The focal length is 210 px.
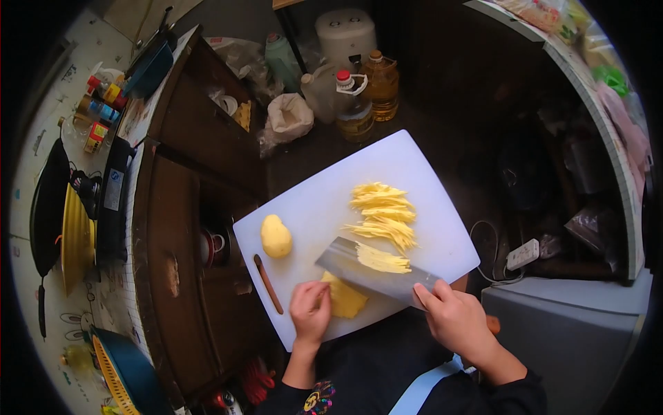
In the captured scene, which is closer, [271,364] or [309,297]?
[309,297]

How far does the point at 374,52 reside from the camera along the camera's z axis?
555 millimetres

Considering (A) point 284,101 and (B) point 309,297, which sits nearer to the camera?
(B) point 309,297

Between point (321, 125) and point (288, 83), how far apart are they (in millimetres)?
274

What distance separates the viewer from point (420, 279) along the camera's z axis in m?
0.32

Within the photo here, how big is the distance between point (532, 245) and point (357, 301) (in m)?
0.65

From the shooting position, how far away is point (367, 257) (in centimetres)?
34.2

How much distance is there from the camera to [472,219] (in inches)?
28.14

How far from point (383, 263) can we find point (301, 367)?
24.4 centimetres

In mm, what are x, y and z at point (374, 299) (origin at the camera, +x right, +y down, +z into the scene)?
(74, 148, 368)

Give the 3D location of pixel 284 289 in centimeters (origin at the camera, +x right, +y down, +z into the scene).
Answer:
(-10.0, 14.1, 40.4)

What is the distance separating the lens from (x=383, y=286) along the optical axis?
10.93 inches

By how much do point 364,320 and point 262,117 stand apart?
1.04 m

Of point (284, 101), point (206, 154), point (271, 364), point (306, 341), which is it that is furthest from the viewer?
point (284, 101)

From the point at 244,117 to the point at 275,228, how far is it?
78.3 cm

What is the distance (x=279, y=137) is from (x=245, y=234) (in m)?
0.55

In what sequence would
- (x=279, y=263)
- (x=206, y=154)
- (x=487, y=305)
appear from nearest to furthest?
(x=279, y=263), (x=206, y=154), (x=487, y=305)

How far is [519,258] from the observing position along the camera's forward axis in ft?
1.81

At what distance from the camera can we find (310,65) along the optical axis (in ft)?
2.40

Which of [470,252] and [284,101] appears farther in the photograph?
[284,101]

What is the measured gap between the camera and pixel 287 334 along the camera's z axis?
1.322 feet

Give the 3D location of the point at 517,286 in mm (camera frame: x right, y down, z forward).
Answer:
(625, 228, 498)

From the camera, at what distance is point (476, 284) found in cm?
66.3
